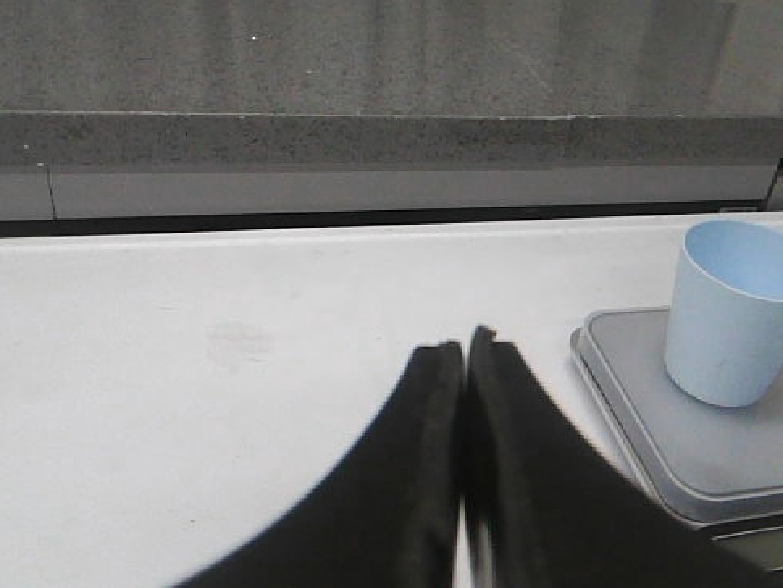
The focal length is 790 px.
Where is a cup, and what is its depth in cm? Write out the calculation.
Location: (714, 341)
Edges: (720, 404), (764, 227)
Apparent span = √((764 - 720)² + (404 - 227)²) = 182 px
Physical span ≈ 10.1 cm
Depth = focal length · physical span / apparent span = 790 · 10.1 / 182 = 43.8 cm
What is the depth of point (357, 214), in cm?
62.7
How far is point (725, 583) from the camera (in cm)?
6.2
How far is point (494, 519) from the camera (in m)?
0.084
